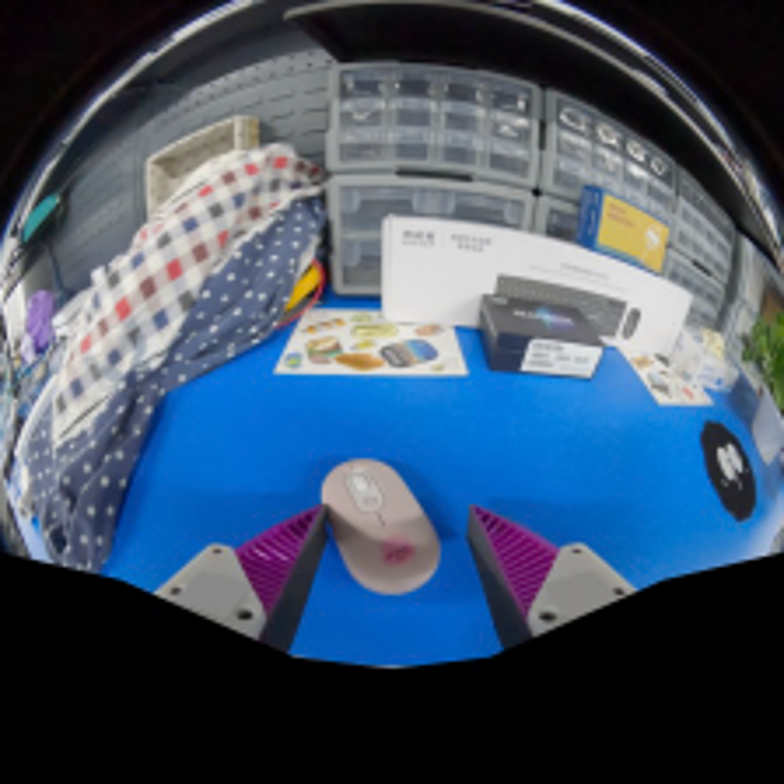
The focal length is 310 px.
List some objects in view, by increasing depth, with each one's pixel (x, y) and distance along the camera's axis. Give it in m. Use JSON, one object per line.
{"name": "black box", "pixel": [533, 337], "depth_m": 0.301}
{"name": "clear plastic drawer cabinet", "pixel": [554, 218], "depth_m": 0.339}
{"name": "white keyboard box", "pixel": [432, 271], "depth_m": 0.354}
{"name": "clear plastic drawer cabinet", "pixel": [358, 204], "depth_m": 0.358}
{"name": "food picture card", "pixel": [334, 341], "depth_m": 0.370}

